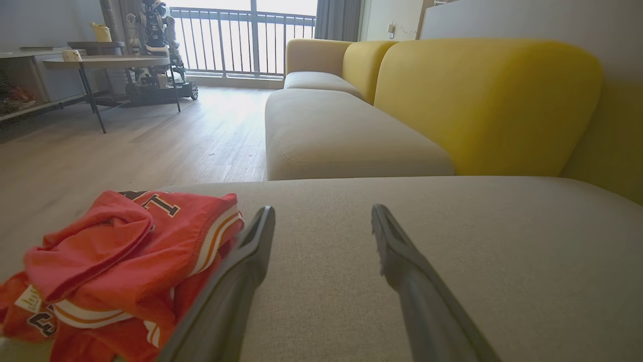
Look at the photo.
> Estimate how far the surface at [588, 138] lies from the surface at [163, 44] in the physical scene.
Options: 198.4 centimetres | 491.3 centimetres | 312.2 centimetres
312.2 centimetres
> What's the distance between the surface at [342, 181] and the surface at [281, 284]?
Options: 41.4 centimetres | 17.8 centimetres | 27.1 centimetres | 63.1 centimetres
27.1 centimetres
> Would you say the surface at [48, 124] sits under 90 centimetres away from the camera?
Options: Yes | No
No
